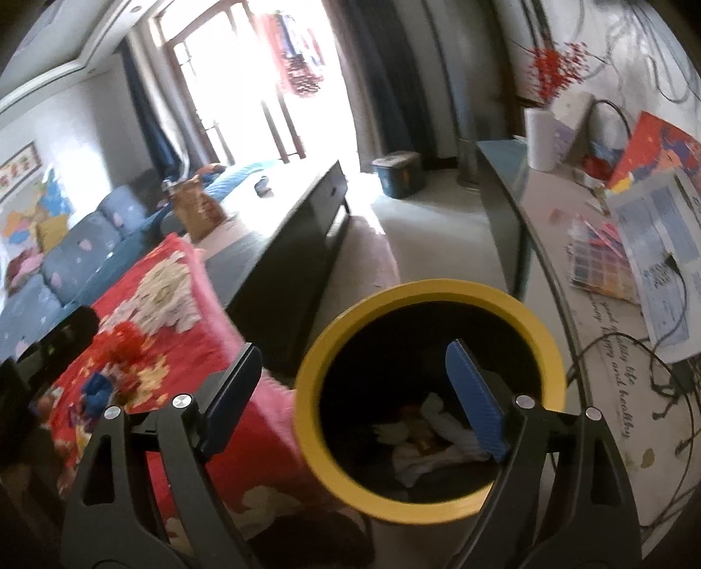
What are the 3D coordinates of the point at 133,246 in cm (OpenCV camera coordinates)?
(-179.2, -26.4, 169.0)

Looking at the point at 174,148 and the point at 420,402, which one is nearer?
the point at 420,402

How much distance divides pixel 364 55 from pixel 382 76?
0.202m

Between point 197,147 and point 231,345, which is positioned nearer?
point 231,345

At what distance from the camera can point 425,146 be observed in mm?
1726

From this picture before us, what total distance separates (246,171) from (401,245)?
53.63 inches

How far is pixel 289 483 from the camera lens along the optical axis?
0.169 m

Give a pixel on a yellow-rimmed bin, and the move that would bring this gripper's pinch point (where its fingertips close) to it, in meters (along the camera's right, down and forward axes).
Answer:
[432,291], offset (0.097, -0.021, 0.188)

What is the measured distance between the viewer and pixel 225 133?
2267 millimetres

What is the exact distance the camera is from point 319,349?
0.298 metres

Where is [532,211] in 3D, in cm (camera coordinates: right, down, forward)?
(41.6, -15.4, 50.3)

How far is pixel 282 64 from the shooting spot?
6.624 feet

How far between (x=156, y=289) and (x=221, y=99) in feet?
8.438

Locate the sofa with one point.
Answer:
[88, 245]

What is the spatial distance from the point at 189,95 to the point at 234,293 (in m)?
2.688

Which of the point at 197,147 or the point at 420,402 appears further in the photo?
the point at 197,147

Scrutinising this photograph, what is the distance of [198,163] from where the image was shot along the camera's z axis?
230.6cm

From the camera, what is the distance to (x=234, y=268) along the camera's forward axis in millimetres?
716

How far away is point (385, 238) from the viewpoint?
1.395 m
